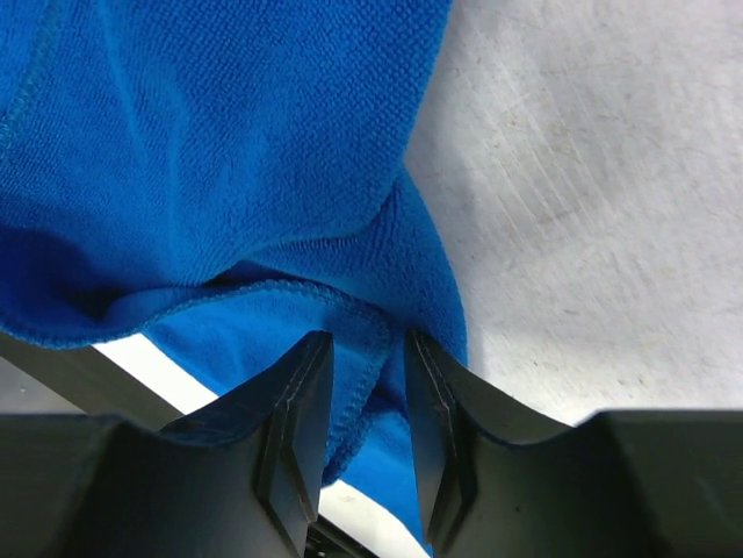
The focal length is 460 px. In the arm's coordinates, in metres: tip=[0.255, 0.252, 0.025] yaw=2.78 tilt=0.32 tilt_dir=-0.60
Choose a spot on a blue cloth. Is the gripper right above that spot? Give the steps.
Blue cloth: at (210, 197)
Going straight down, the gripper lands at: (360, 334)
Error right in the image ≈ -0.044 m
Error up in the image ≈ 0.044 m
Image right, in the arm's axes = (cos(yaw), sin(yaw)) = (cos(2.78), sin(2.78)) = (-0.935, 0.354)
Image up, in the arm's axes = (-sin(yaw), cos(yaw)) = (-0.354, -0.935)
Move = error right × image right + error up × image up = -0.044 × (-0.935, 0.354) + 0.044 × (-0.354, -0.935) = (0.026, -0.057) m
New position = tip + move = (0.255, 0.252) + (0.026, -0.057) = (0.281, 0.195) m
Length of the move = √(0.026² + (-0.057)²) = 0.063 m
Lined up (within 0.02 m)? 0.063 ≥ 0.02, so no
